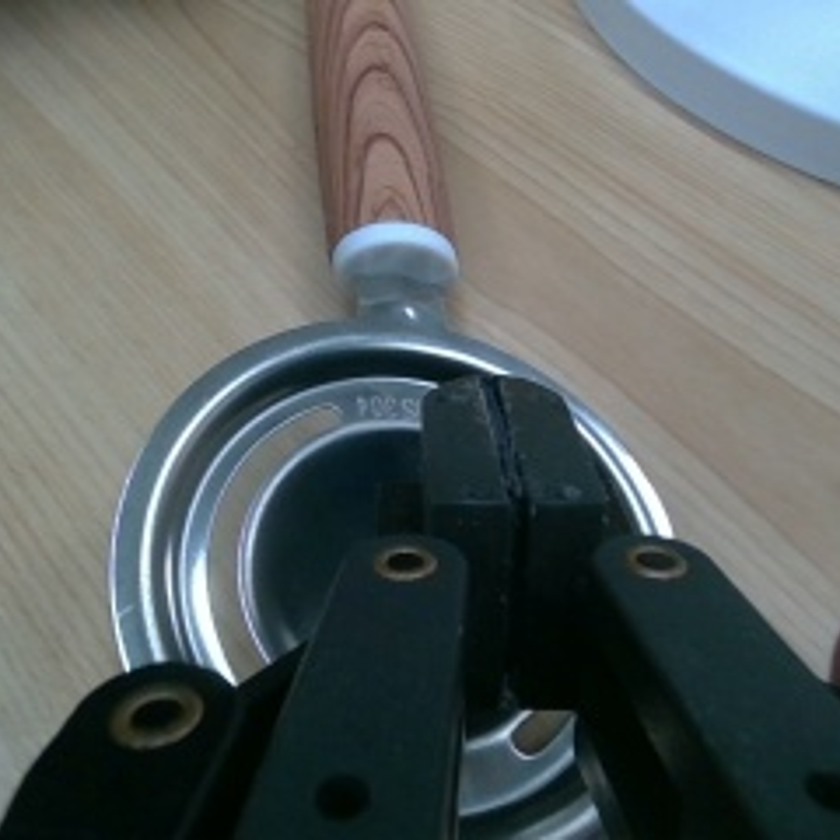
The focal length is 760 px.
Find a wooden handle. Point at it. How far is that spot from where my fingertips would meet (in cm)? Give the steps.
Where the fingertips would meet: at (502, 463), depth ≈ 11.2 cm
Wooden handle: at (376, 141), depth ≈ 13.6 cm
Ahead = object depth - fingertip depth = 13.6 - 11.2 = 2.4 cm
Right of the fingertips ≈ -2.1 cm
Down from the fingertips ≈ -5.6 cm
Total distance = √(ahead² + right² + down²) = √(2.4² + (-2.1)² + (-5.6)²) = 6.4 cm
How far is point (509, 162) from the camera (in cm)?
15.0
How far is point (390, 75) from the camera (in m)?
0.145
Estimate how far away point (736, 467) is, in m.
0.115
